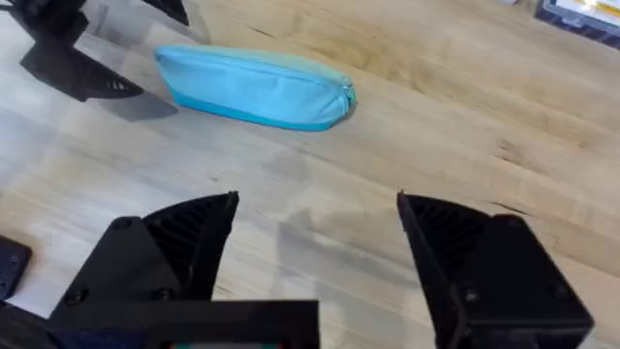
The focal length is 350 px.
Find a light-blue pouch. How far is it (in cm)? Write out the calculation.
Position in the image: (276, 90)
Opposite edges: (248, 120), (259, 51)
Size in pixels = √((259 − 248)² + (120 − 51)²) = 70 px
Actual size ≈ 8.9 cm
Depth = focal length × actual size ÷ size in pixels = 350 × 8.9 ÷ 70 = 44.5 cm
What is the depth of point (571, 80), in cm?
48.6
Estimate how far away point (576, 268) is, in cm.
45.9
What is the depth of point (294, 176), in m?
0.469
